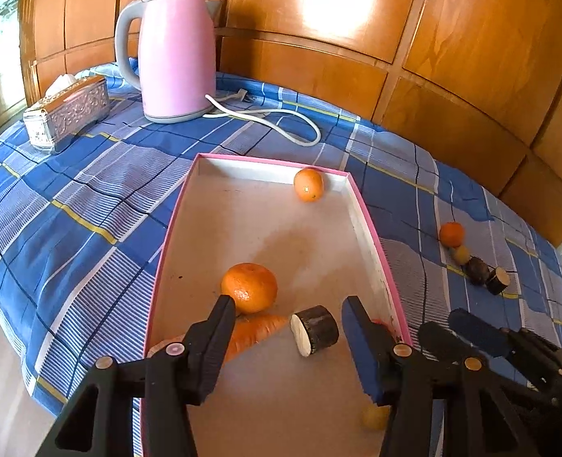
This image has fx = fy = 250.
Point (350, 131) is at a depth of 47.2 centimeters.
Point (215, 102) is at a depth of 34.1 centimeters.
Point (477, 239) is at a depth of 32.3 centimeters.
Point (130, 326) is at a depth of 16.3 centimeters.
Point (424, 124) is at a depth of 43.8 centimeters.
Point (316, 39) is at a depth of 39.3 centimeters.
